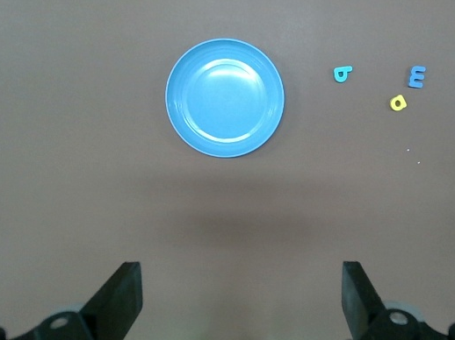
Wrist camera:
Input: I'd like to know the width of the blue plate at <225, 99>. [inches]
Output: 7.7 in
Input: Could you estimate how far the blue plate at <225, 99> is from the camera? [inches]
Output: 23.0 in
